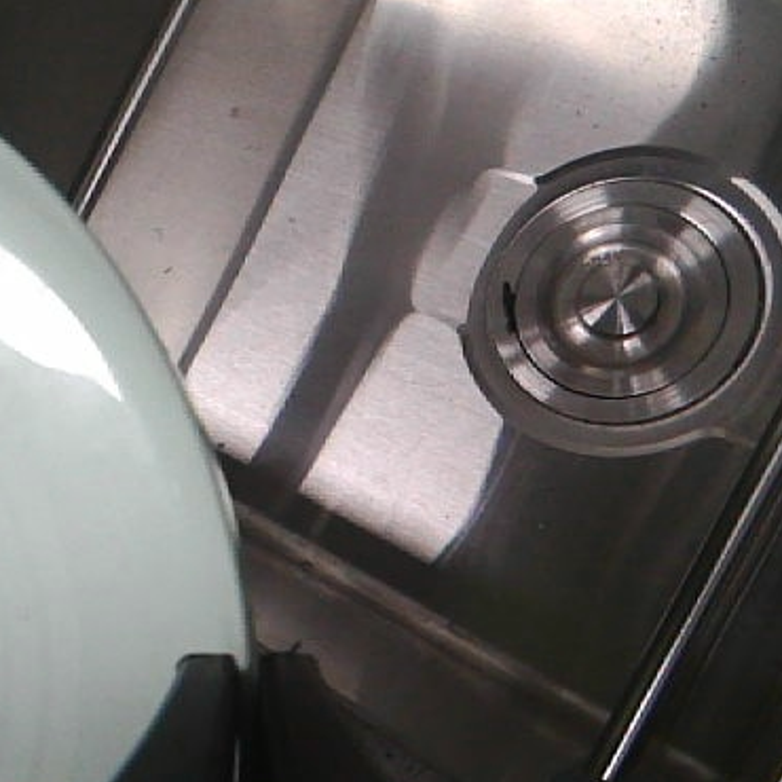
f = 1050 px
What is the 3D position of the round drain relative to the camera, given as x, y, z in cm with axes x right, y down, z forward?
16.0, -7.2, 44.1
